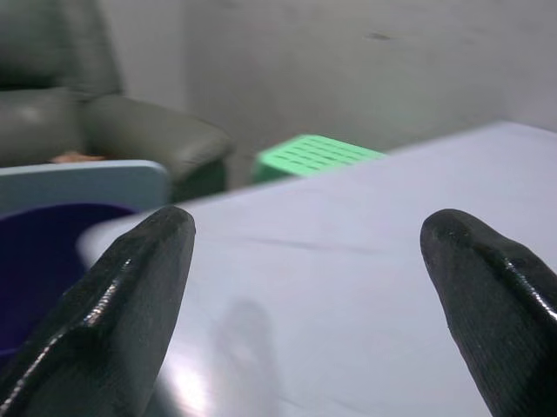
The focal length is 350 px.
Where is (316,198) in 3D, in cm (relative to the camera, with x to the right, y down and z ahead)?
(3.2, -0.4, 29.6)

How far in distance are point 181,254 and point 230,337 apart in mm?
89

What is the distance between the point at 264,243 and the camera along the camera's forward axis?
232mm

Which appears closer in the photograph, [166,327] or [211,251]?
[166,327]

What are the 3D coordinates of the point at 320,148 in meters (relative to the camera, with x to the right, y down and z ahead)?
(0.098, -0.128, 0.828)

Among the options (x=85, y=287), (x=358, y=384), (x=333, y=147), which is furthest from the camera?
(x=333, y=147)

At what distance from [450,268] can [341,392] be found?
0.289 ft

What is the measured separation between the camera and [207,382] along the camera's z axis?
0.476 feet

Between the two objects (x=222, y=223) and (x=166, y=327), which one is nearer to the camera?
(x=166, y=327)

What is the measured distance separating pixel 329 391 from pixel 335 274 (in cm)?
7.6

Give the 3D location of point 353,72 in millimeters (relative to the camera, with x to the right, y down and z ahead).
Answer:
(194, -340, 911)

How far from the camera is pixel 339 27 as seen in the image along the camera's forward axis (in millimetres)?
907

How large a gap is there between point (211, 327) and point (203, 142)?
0.735 metres

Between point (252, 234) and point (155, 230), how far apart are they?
0.528 feet

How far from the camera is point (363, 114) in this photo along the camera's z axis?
36.29 inches

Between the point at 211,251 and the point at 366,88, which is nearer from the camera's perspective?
the point at 211,251

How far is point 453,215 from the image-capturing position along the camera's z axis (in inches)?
3.64

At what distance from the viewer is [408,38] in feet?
2.721

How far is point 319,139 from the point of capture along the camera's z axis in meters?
0.871

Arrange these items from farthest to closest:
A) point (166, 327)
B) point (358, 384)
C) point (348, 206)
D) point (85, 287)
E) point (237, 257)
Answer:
point (348, 206) → point (237, 257) → point (358, 384) → point (166, 327) → point (85, 287)

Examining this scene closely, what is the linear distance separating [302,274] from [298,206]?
0.081 meters

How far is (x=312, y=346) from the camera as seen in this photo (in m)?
0.165

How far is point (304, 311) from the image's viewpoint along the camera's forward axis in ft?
0.602
